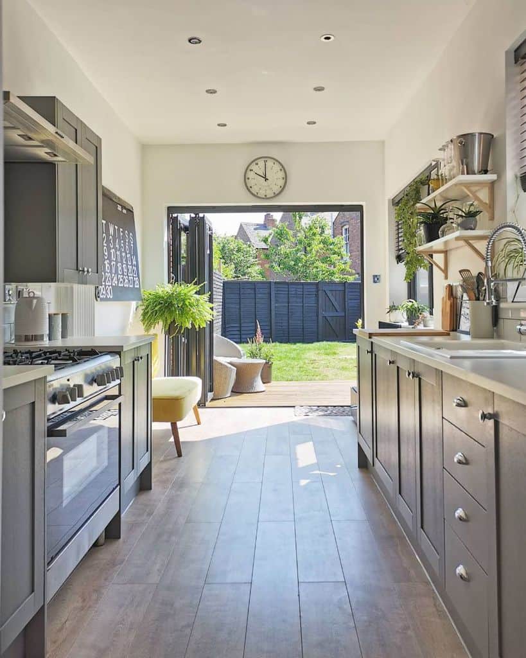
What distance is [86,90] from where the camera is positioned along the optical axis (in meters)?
4.09

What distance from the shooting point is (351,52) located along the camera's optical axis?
373 centimetres

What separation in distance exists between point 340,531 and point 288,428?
2.18 m

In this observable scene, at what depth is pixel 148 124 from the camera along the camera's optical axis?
5.14 m

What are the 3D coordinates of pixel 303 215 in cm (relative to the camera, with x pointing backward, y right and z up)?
(-1071, 81, 227)

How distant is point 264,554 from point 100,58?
11.3 feet

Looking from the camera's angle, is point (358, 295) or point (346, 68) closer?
point (346, 68)

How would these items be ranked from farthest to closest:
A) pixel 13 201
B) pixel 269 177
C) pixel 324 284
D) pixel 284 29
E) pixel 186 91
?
pixel 324 284 → pixel 269 177 → pixel 186 91 → pixel 284 29 → pixel 13 201

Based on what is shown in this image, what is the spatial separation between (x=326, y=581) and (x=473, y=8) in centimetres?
320

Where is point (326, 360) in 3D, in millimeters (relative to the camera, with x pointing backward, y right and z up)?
(-8727, 1035, -518)

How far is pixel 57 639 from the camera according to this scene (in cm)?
173

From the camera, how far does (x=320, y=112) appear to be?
15.9ft

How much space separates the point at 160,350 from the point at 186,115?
2432mm

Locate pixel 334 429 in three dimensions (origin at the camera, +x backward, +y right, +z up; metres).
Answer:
(-4.68, 0.62, -0.88)

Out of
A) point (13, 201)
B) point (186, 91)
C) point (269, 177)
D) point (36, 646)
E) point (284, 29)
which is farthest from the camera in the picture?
point (269, 177)

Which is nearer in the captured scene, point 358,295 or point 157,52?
point 157,52

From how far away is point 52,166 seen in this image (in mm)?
2637

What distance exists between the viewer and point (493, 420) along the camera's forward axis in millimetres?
1338

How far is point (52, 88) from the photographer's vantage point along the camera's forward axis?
344 centimetres

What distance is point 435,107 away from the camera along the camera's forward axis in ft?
12.8

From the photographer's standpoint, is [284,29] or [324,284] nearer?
[284,29]

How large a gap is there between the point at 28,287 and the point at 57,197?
2.09 ft

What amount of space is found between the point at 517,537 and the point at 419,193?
3.42 metres
